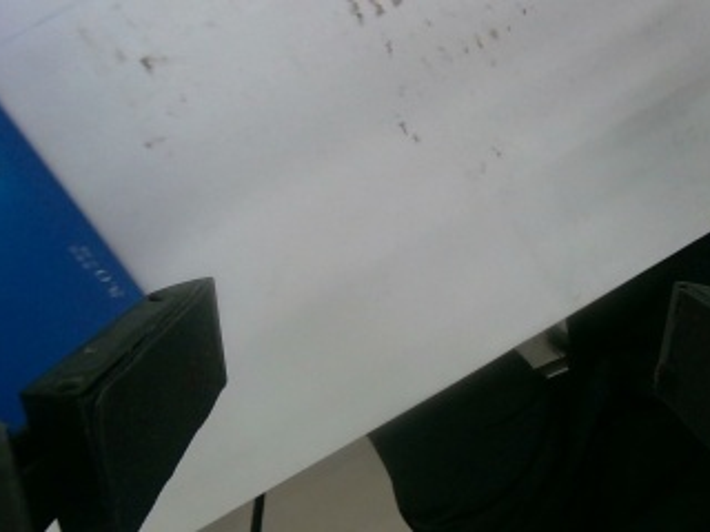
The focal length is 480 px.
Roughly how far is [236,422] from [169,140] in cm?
17.7

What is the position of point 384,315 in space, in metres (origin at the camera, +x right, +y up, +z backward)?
(0.020, -0.032, -0.308)

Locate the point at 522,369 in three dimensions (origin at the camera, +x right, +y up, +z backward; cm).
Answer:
(16.8, -10.3, -46.9)

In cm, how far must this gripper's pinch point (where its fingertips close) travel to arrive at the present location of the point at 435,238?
19.2

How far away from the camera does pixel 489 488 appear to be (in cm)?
43.4

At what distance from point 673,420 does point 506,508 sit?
16.5 cm

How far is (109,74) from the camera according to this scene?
0.267m

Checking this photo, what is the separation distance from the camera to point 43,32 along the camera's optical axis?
26.1 centimetres

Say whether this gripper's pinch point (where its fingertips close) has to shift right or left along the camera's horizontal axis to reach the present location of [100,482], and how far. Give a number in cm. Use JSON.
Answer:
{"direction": "left", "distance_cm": 5.1}

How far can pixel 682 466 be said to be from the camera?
1.212 ft

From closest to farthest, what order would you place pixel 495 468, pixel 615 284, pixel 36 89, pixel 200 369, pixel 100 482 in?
1. pixel 100 482
2. pixel 200 369
3. pixel 36 89
4. pixel 615 284
5. pixel 495 468

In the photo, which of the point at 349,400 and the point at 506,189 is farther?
the point at 349,400

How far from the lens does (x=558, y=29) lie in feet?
0.919

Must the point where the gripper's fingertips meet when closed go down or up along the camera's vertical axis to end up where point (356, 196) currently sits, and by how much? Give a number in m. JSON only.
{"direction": "up", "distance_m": 0.050}

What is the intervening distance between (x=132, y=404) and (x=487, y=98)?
27.1 centimetres

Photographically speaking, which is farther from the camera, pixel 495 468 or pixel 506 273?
pixel 495 468

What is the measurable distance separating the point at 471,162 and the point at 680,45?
0.154 m

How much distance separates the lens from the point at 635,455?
395 mm

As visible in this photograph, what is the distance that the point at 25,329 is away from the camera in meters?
0.281

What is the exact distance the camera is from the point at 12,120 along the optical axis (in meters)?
0.269

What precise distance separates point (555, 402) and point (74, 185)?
0.431 meters

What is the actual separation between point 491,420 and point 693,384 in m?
0.390

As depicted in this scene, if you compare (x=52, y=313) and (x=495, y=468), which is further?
(x=495, y=468)

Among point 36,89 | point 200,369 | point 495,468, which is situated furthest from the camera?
point 495,468

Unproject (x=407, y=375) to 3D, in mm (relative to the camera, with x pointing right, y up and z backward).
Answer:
(35, -73, -318)

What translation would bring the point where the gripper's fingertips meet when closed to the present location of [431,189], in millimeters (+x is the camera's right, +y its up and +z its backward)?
(29, 55, -181)

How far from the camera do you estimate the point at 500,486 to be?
433 mm
